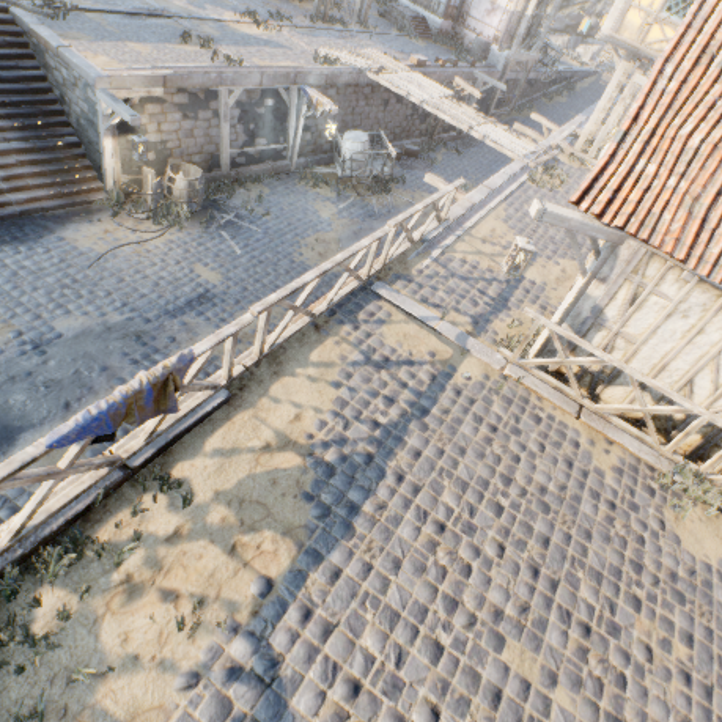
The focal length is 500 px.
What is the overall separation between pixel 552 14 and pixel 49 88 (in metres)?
24.4

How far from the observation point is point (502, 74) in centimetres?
2557

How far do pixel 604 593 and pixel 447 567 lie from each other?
2098 mm

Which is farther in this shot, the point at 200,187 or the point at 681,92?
the point at 200,187

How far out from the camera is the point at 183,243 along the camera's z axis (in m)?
14.0

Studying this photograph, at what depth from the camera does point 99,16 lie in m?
15.0

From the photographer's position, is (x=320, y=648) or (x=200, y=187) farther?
(x=200, y=187)

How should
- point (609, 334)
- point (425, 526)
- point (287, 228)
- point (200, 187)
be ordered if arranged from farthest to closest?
point (287, 228) → point (200, 187) → point (609, 334) → point (425, 526)

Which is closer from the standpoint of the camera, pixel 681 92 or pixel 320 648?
pixel 320 648

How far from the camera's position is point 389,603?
5508 mm

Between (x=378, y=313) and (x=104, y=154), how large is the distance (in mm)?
9573

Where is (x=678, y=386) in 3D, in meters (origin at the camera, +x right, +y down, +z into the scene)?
(5.06, 0.39, 7.61)

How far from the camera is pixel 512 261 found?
7158 mm

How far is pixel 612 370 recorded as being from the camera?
811 cm

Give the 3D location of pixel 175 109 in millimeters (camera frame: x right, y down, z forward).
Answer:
(-5153, -7118, 14325)

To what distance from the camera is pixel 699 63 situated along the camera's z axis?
686cm

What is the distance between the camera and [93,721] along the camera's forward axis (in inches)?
172

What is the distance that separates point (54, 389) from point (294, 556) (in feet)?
22.7

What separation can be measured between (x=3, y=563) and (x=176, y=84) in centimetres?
1303

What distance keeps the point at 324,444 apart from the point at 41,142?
490 inches

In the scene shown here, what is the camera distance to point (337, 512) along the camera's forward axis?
6.08 metres

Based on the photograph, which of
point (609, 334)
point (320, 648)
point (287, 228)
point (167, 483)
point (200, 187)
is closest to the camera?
point (320, 648)

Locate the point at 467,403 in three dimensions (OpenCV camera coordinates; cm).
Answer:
(172, 65, 786)
